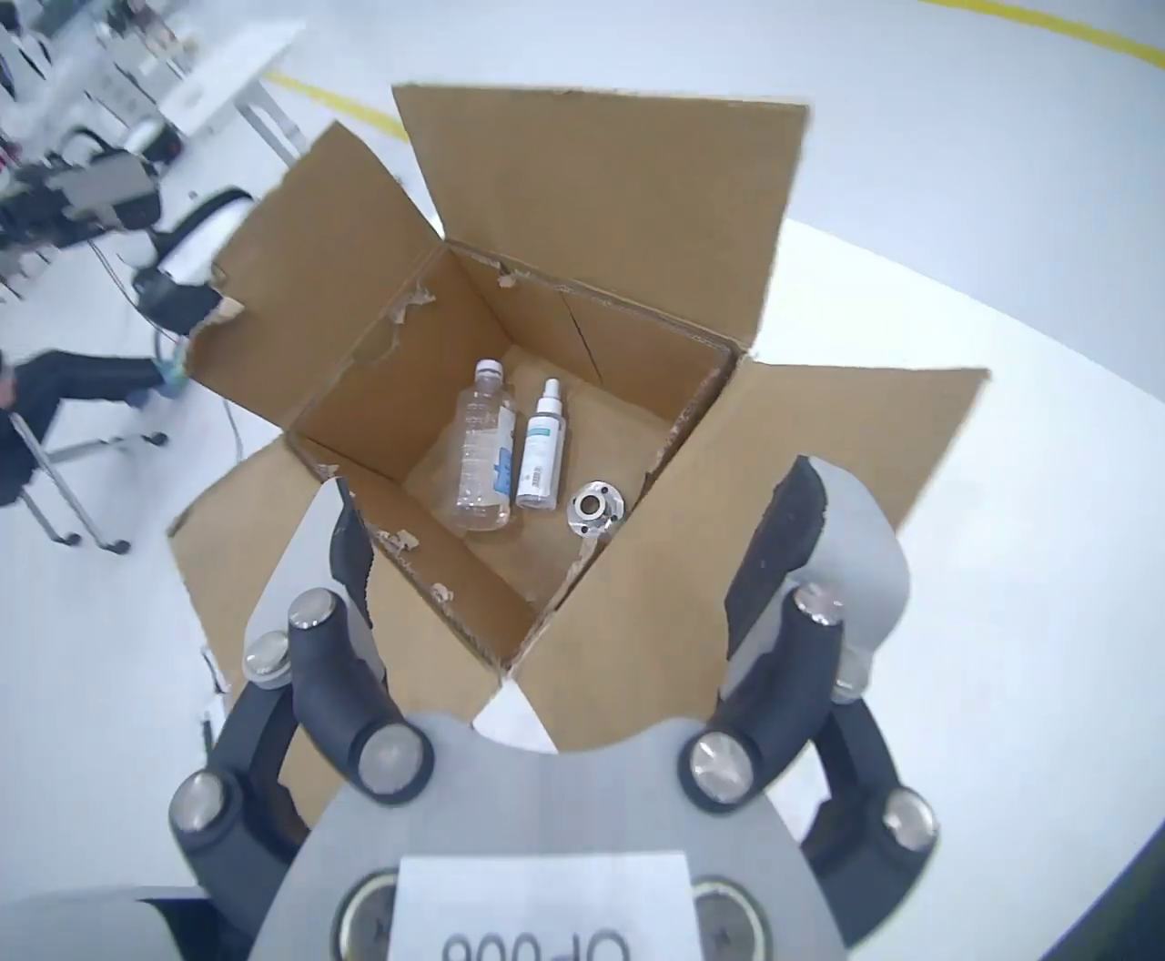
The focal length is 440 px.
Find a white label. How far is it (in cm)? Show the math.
Pixel: (543, 435)
Edges: (535, 495), (545, 416)
Size in pixels = √((545 − 535)² + (495 − 416)²) = 80 px
Actual size ≈ 8.0 cm
Depth = focal length × actual size / size in pixels = 440 × 8.0 / 80 = 44.0 cm
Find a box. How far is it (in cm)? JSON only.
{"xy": [604, 255], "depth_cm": 28.4}
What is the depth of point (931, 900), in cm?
24.5
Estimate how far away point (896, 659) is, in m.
0.304
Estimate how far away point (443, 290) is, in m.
0.420
